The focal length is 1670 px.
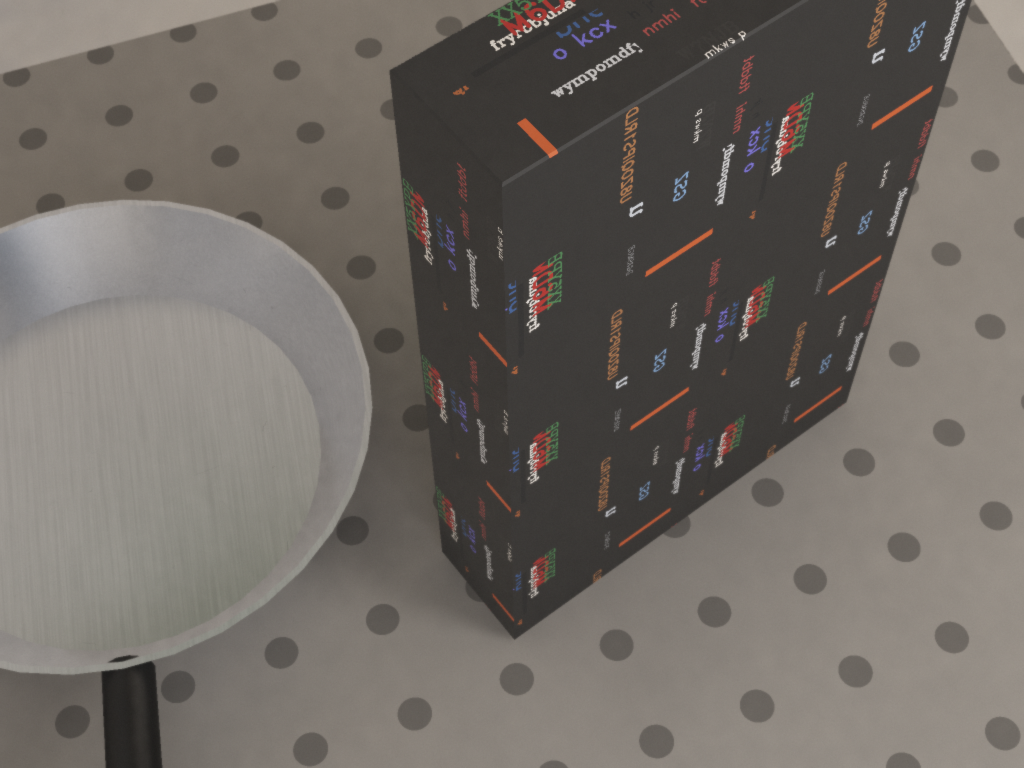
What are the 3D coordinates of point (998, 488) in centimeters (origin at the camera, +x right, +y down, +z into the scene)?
(22.2, 4.8, 76.2)

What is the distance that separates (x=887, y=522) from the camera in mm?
753

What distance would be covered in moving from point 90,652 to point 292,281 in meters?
0.193

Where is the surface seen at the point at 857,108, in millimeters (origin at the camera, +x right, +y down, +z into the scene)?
(116, -93, 563)

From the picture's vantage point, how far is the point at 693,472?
2.358 ft

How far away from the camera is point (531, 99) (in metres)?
0.470

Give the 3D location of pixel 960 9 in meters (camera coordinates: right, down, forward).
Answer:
(0.150, -0.125, 0.559)

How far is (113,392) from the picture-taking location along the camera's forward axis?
78.9 centimetres

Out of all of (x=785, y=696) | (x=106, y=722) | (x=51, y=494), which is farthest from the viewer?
(x=51, y=494)

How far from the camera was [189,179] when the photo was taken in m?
0.860

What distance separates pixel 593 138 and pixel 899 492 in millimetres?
352

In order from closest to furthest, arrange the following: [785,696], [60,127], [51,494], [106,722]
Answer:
[106,722] < [785,696] < [51,494] < [60,127]

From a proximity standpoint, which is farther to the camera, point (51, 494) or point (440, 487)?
point (51, 494)

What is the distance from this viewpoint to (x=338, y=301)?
0.765 metres

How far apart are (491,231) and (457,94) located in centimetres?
4.0

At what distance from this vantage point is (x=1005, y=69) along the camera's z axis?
2.927 ft

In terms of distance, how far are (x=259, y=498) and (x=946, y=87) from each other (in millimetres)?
423

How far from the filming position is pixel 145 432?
2.551 feet

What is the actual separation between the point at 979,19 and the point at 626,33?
19.39 inches

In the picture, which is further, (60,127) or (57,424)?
(60,127)

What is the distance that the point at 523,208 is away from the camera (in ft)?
1.542

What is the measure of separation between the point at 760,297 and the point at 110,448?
321 millimetres
